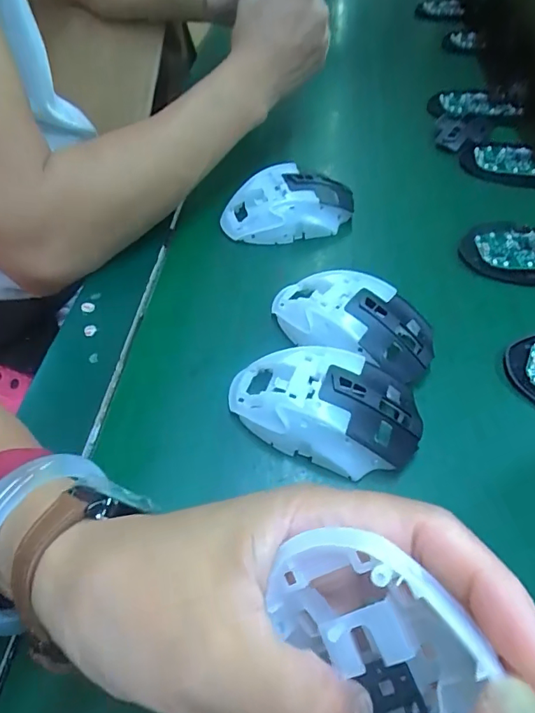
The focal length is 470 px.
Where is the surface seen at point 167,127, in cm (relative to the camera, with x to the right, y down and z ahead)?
(-7.7, -17.7, 36.3)

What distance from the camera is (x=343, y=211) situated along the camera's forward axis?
1.342ft

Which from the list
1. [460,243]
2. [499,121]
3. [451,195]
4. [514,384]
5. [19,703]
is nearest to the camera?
[19,703]

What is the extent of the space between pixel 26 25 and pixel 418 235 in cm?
35.0

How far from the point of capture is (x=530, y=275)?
374mm

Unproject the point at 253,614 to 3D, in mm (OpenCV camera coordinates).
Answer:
(-4, 66, 121)

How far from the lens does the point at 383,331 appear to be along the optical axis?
307 millimetres

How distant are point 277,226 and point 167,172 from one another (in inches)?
3.79

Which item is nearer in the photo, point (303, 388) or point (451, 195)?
point (303, 388)

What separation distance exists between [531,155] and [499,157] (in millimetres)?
38

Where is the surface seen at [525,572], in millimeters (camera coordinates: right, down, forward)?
(145, 122, 267)

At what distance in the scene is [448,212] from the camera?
1.432 feet

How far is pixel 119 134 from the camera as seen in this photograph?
0.352 m

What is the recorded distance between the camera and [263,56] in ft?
1.287

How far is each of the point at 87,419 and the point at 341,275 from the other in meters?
0.195

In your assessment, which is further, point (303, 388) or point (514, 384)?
point (514, 384)

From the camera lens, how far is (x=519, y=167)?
46.2 centimetres

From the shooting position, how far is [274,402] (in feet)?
0.911

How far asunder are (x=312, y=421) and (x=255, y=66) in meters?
0.306

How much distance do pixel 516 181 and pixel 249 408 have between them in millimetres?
364

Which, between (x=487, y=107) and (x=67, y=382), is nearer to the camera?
(x=67, y=382)

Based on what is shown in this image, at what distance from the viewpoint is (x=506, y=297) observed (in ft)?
1.196

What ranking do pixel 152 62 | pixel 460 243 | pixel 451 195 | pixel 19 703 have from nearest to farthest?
pixel 19 703 < pixel 460 243 < pixel 451 195 < pixel 152 62
